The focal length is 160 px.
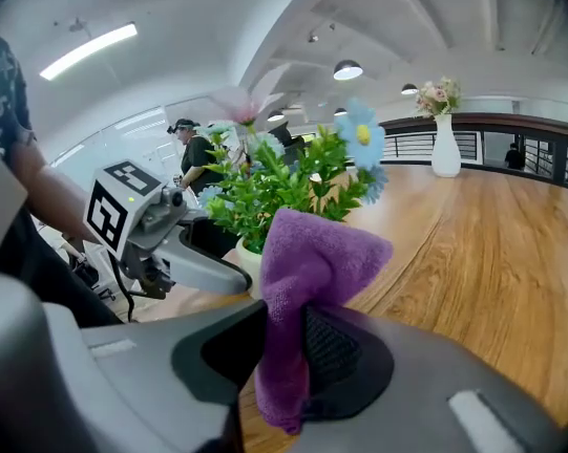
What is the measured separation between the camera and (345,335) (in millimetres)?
61

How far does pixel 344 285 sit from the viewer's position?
99 millimetres

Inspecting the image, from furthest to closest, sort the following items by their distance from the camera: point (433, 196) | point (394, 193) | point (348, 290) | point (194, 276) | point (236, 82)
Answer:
point (236, 82), point (394, 193), point (433, 196), point (194, 276), point (348, 290)

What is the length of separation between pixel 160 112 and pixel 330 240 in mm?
3268

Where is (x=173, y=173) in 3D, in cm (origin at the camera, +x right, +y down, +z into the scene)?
(-177.8, -84.2, 218.3)

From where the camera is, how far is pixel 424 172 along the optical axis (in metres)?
0.445

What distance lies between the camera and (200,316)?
0.069m

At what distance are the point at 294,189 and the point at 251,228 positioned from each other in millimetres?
55

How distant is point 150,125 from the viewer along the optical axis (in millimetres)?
1834

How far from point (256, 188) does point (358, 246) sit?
0.321 feet

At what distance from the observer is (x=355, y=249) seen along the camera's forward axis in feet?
0.318

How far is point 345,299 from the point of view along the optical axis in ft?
0.327

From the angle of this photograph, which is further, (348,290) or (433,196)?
(433,196)

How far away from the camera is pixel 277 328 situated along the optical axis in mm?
95

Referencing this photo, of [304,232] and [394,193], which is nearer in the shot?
[304,232]

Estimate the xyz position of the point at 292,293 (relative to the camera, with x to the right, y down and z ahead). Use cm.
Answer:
(0.5, 4.3, 9.8)

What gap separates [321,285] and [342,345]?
4.2 centimetres

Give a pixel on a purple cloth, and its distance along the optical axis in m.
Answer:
(311, 260), 0.102 m
